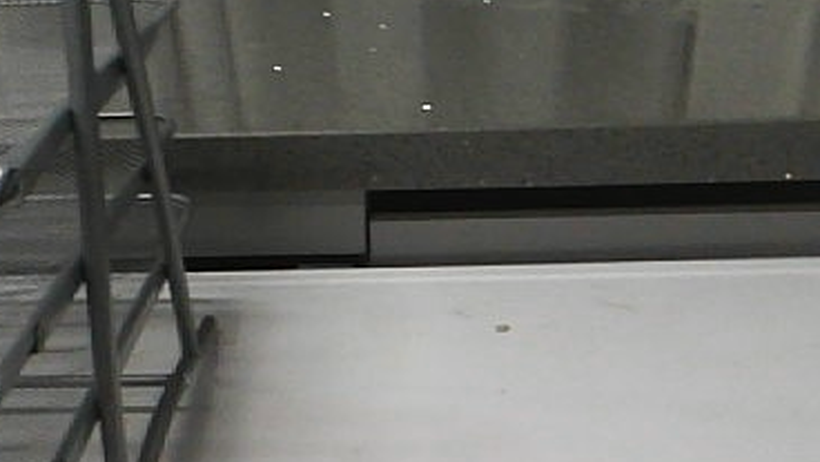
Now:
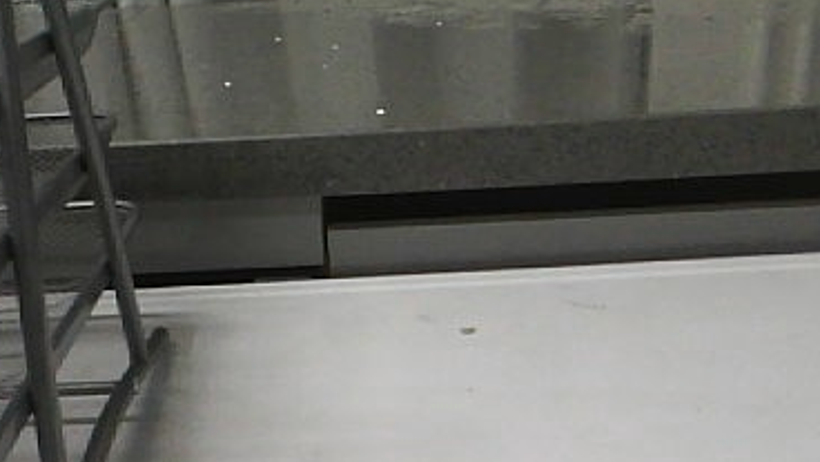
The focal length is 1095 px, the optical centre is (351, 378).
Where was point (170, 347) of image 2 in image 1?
[218, 335]
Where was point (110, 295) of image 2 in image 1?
[165, 287]
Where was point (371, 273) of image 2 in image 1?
[411, 263]
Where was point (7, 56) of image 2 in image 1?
[86, 90]
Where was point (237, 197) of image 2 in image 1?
[284, 188]
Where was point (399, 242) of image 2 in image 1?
[440, 235]
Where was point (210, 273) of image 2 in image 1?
[256, 259]
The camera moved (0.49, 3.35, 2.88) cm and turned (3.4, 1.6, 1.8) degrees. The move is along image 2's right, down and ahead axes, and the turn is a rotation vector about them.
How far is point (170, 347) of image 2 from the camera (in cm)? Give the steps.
In image 1: (218, 335)
Lens distortion: small
With the camera's turn undone = (218, 335) rotated by (-3.4, -1.6, -1.8) degrees = (187, 405)
Disparity in y = 405 - 347 = 58 px
Pixels from centre = 405 - 378 = 27 px
Depth = (focal length * move down - pixels from centre * move ahead) / disparity = (1095 * 3.35 - 27 * 2.88) / 58 = (3668.25 - 77.76) / 58 = 3590.49 / 58 = 61.9 cm
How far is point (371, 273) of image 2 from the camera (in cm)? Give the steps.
In image 1: (411, 263)
Lens distortion: small
With the camera's turn undone = (411, 263) rotated by (-3.4, -1.6, -1.8) degrees = (378, 327)
Disparity in y = 327 - 273 = 54 px
Pixels from centre = 327 - 378 = -51 px
Depth = (focal length * move down - pixels from centre * move ahead) / disparity = (1095 * 3.35 - (-51) * 2.88) / 54 = (3668.25 - (-146.88)) / 54 = 3815.13 / 54 = 70.7 cm
